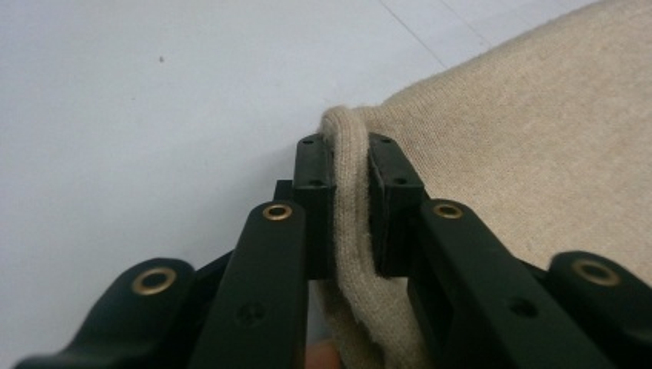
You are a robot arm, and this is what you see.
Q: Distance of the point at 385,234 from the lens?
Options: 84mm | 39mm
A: 84mm
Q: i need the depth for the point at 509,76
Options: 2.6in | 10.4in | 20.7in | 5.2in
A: 5.2in
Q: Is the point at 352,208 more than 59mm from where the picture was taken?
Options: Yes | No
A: Yes
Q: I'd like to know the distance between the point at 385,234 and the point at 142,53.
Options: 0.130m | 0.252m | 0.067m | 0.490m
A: 0.130m
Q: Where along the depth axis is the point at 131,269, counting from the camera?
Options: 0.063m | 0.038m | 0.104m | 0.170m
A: 0.063m
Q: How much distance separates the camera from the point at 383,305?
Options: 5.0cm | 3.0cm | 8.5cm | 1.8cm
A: 8.5cm
